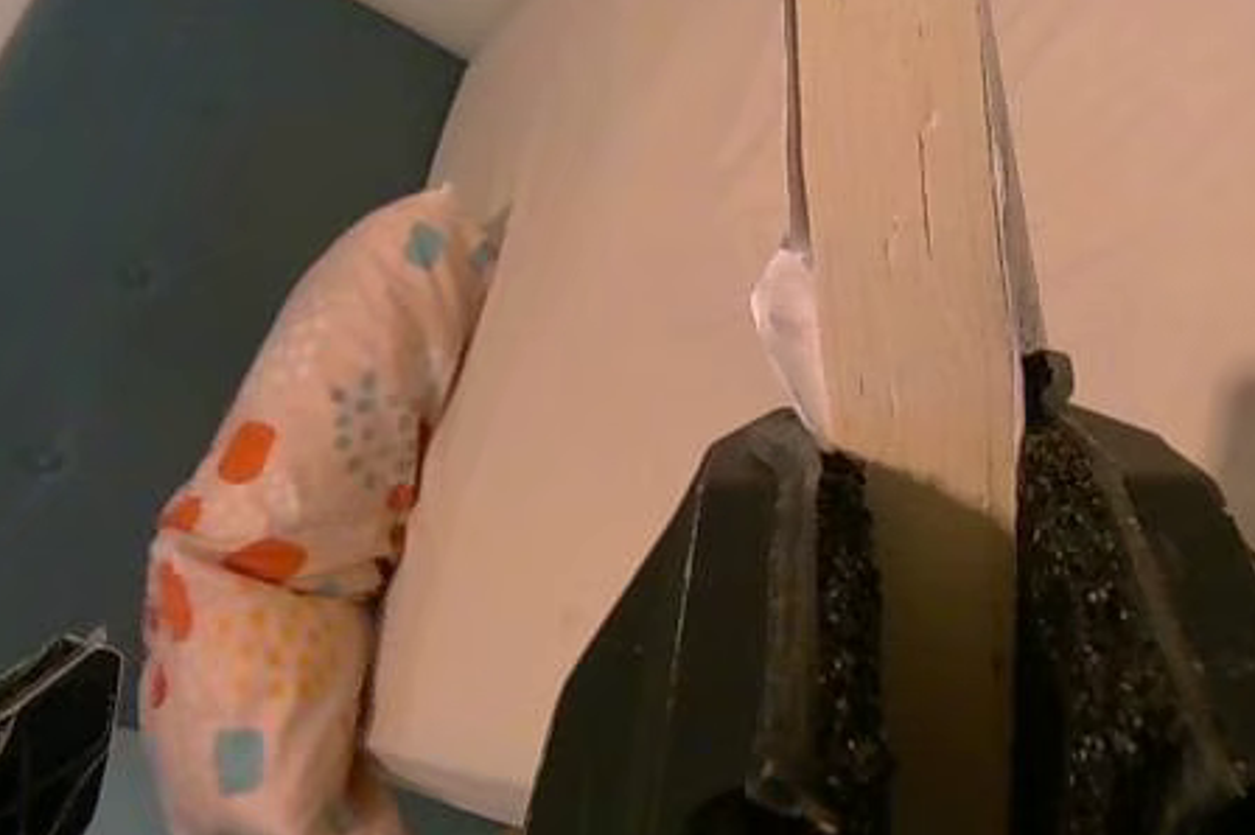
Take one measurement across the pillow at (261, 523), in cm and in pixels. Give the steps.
True size ≈ 19.3 cm
Opposite edges: (166, 510), (402, 544)
Size in the image = √((402 − 166)² + (544 − 510)²) = 238 px
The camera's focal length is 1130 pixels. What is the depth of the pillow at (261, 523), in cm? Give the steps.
Distance = focal length × true size / size in the image = 1130 × 19.3 / 238 = 91.6 cm
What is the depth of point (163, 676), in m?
0.917
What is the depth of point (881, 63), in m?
0.093
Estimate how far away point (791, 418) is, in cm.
9.3
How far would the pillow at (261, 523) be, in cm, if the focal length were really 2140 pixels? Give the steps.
Distance = focal length × true size / size in the image = 2140 × 19.3 / 238 = 173.5 cm
